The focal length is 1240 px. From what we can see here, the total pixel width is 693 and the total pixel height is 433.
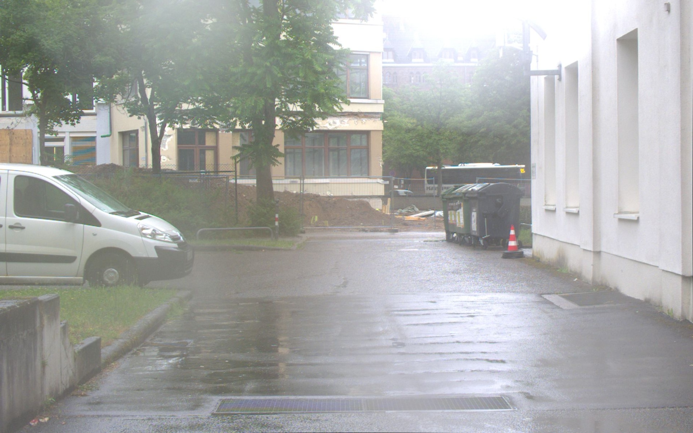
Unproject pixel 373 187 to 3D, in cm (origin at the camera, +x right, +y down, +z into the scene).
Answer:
(155, -132, 6631)

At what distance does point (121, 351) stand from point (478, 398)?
3674 millimetres

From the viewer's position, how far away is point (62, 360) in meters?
8.84

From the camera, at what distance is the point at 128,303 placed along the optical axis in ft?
48.0

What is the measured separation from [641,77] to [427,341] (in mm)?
5566

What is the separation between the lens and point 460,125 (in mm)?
75983

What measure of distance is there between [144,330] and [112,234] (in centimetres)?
460

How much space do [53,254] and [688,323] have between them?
28.8ft

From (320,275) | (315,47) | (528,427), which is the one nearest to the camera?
(528,427)

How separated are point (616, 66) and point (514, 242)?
1131cm

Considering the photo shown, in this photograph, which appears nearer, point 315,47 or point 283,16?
point 315,47

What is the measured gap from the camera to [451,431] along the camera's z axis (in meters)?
7.94

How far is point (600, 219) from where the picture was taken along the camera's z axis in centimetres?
1728

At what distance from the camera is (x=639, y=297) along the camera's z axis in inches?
609

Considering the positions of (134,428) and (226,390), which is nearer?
(134,428)

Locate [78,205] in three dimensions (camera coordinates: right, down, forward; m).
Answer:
(-3.68, -0.09, 17.14)

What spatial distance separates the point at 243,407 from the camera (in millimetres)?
8948

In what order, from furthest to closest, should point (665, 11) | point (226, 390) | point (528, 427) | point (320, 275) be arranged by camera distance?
1. point (320, 275)
2. point (665, 11)
3. point (226, 390)
4. point (528, 427)

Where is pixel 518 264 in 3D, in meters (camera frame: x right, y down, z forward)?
(3.12, 0.93, 22.11)

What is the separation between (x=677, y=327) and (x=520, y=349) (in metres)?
2.08

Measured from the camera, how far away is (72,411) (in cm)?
870

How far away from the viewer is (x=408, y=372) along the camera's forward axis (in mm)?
10426

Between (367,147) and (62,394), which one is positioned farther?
(367,147)
